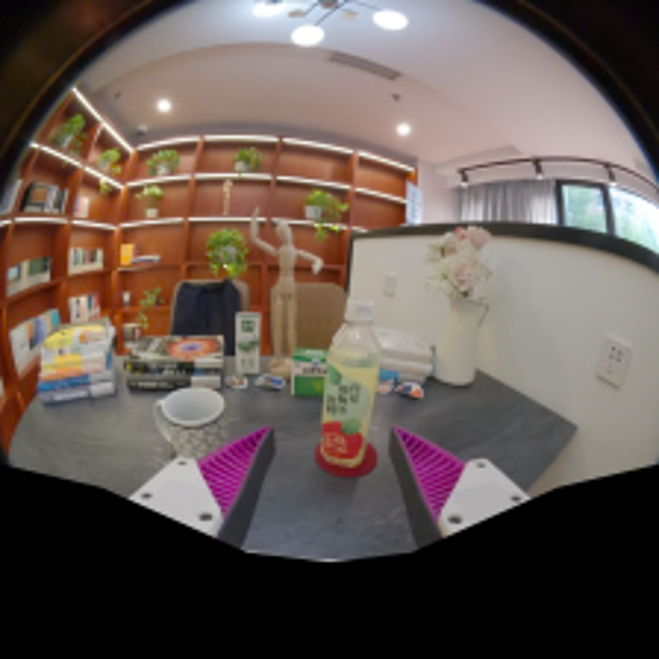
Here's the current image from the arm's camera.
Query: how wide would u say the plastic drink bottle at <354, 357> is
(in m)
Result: About 0.053 m.
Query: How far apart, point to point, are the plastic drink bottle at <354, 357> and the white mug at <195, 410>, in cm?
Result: About 19.7 cm.
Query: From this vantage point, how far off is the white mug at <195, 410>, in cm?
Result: About 26.4 cm.
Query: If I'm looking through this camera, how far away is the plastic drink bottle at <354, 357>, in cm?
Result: About 25.5 cm.
